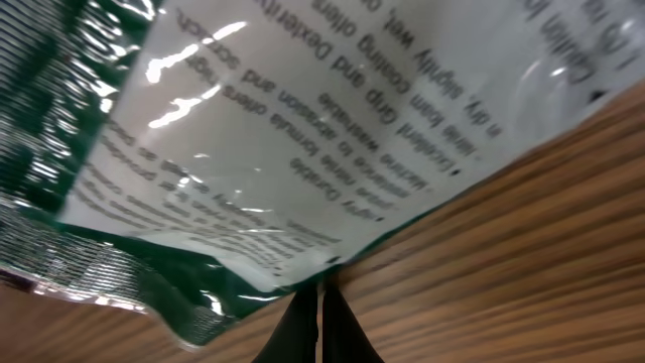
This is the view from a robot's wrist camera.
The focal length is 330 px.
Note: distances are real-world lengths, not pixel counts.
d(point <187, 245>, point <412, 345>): 83 millimetres
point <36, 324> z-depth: 119 millimetres
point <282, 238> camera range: 67 millimetres
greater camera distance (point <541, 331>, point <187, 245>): point <541, 331>
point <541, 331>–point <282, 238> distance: 91 millimetres
